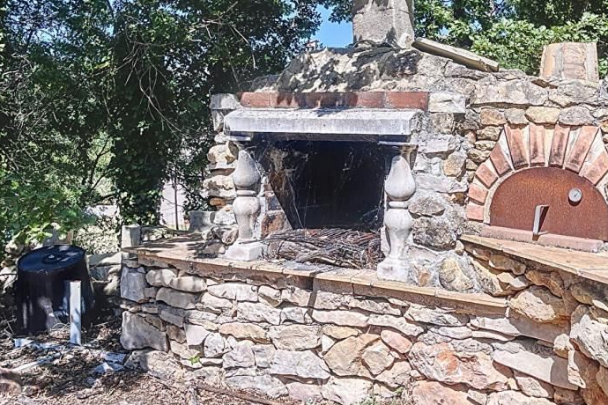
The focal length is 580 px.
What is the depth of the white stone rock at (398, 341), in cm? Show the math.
Opposite edges: (381, 331), (410, 349)
Physical span ~ 23.2 cm
Span in the image = sqrt((410 - 381)**2 + (349 - 331)**2) = 34 px
Distance from the camera = focal length * physical span / span in the image = 580 * 23.2 / 34 = 395.8 cm
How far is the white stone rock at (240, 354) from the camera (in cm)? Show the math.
Opposite edges: (223, 357), (254, 357)
Physical span ~ 24.2 cm
Span in the image = 254 - 223 = 31 px
Distance from the camera = focal length * physical span / span in the image = 580 * 24.2 / 31 = 452.8 cm
